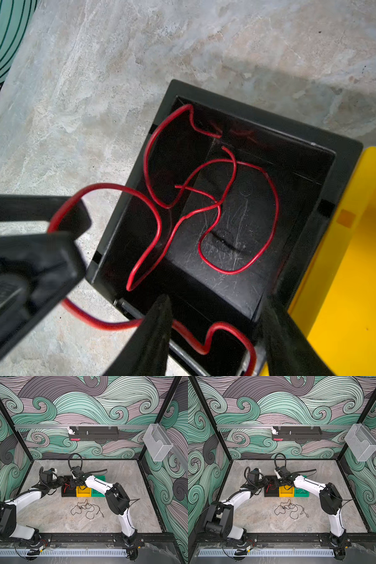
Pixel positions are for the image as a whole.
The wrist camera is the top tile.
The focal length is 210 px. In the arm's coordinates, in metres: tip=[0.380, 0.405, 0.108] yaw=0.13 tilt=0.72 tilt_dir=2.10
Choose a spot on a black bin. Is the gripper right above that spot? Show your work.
Black bin: pixel (345, 153)
Where the gripper would land: (248, 267)
Gap right in the image ≈ 0.063 m
Gap up in the image ≈ 0.064 m
Image right, in the arm's axes = (cos(yaw), sin(yaw)) = (cos(0.13), sin(0.13)) = (0.992, 0.130)
Image up, in the arm's axes = (-sin(yaw), cos(yaw)) = (-0.130, 0.992)
Move = gap right × image right + gap up × image up = 0.063 × (0.992, 0.130) + 0.064 × (-0.130, 0.992) = (0.054, 0.072) m
Goal = tip + move = (0.380, 0.405) + (0.054, 0.072) = (0.434, 0.477) m
Distance to move = √(0.054² + 0.072²) = 0.090 m
Lined up (within 0.02 m)? 0.090 ≥ 0.02, so no
